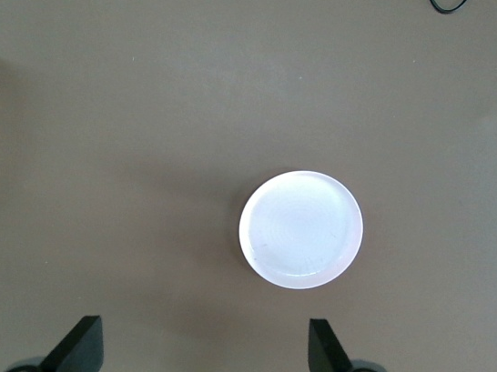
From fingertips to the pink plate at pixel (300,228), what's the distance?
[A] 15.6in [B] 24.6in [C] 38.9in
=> [A]
